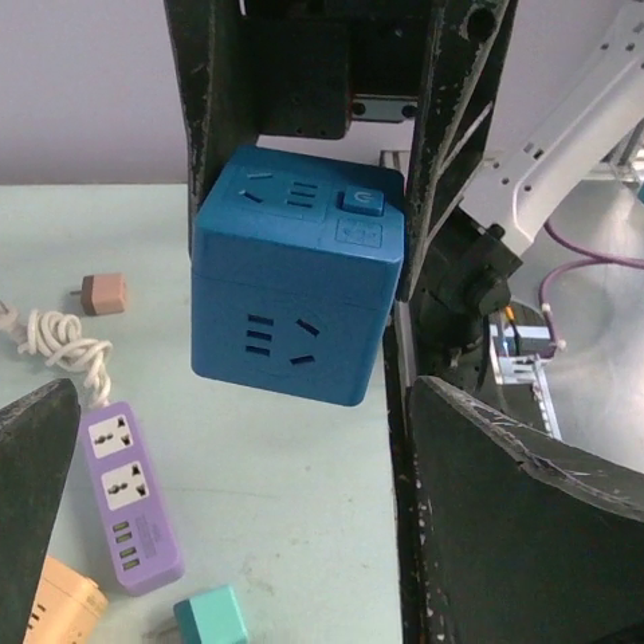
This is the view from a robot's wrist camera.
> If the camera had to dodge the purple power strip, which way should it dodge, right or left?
right
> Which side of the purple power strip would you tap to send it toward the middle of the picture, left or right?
left
